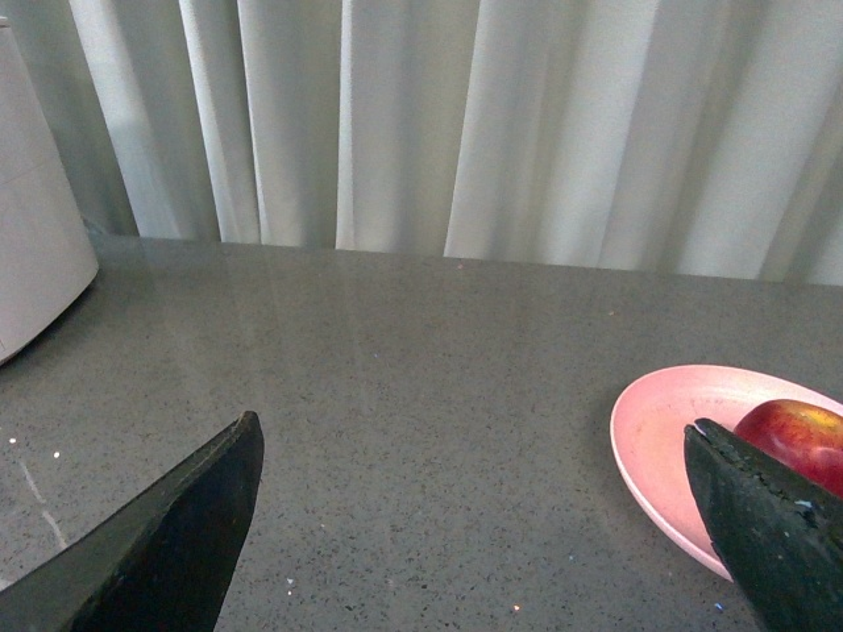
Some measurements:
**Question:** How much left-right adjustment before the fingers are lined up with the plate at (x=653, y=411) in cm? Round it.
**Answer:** Right: 19 cm.

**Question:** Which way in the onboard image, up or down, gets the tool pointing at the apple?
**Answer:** Down.

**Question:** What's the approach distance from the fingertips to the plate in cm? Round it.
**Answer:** 28 cm.

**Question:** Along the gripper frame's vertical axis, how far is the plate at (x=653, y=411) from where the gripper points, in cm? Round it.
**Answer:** Down: 22 cm.

